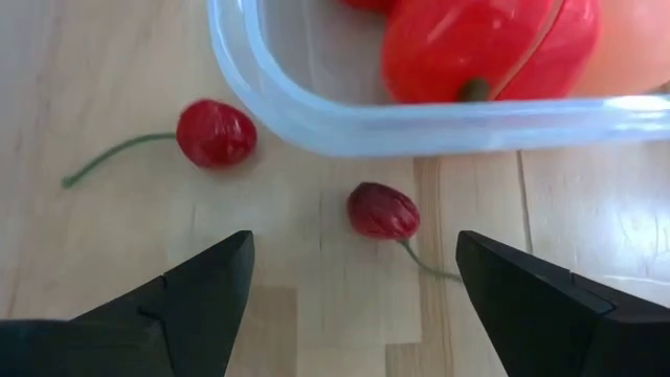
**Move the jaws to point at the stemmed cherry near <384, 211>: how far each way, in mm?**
5 mm right; 11 mm up

